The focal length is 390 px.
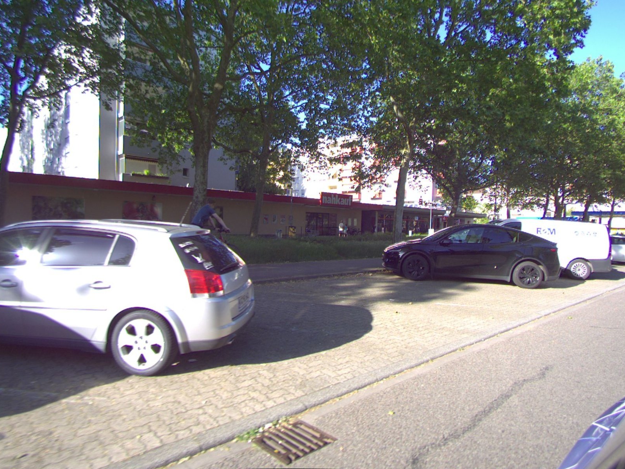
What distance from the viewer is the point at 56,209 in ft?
80.5

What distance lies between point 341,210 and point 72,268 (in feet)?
136

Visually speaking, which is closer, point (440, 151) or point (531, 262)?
point (531, 262)

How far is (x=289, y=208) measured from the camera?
39.0 meters

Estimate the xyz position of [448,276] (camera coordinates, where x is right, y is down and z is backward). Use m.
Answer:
(3.90, 1.17, -11.41)

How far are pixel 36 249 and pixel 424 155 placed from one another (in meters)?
28.2

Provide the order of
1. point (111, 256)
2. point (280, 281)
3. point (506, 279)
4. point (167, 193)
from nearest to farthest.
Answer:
point (111, 256) < point (280, 281) < point (506, 279) < point (167, 193)

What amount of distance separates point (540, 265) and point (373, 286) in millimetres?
4684

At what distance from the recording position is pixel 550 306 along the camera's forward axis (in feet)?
26.4

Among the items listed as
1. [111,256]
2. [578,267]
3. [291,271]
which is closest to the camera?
[111,256]

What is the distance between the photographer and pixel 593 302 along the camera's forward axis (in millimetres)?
8690

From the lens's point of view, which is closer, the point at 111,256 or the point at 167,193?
the point at 111,256

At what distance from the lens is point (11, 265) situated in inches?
150

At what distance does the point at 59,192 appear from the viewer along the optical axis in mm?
24671

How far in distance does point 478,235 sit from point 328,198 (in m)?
28.5

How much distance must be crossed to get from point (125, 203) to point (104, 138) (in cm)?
536

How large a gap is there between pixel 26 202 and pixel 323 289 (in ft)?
77.5

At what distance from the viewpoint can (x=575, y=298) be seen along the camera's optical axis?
29.4 feet

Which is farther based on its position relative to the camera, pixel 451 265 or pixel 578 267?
pixel 578 267

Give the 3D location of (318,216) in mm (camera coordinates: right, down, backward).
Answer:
(621, -1997, -45215)

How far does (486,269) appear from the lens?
35.1 ft

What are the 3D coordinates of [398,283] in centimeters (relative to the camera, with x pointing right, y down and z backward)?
(217, 118, -996)

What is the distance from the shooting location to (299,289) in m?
8.46
